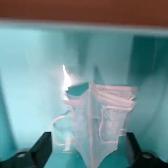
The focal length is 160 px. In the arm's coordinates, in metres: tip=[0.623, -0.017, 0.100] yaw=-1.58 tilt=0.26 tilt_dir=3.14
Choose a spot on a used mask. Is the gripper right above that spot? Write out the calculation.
Used mask: at (99, 125)
Going straight down, the gripper lands at: (93, 97)
Gap right in the picture ≈ 0.009 m
Gap up in the picture ≈ -0.046 m
Picture right, in the arm's axes = (cos(yaw), sin(yaw)) = (cos(-1.58), sin(-1.58)) = (-0.009, -1.000)
Picture up, in the arm's axes = (-sin(yaw), cos(yaw)) = (1.000, -0.009)
Move = gap right * picture right + gap up * picture up = 0.009 * (-0.009, -1.000) + (-0.046) * (1.000, -0.009) = (-0.046, -0.009) m
Target = tip + move = (0.623, -0.017) + (-0.046, -0.009) = (0.577, -0.026) m
Distance to move = sqrt((-0.046)^2 + (-0.009)^2) = 0.047 m
Lined up (within 0.02 m)? 0.047 >= 0.02, so no
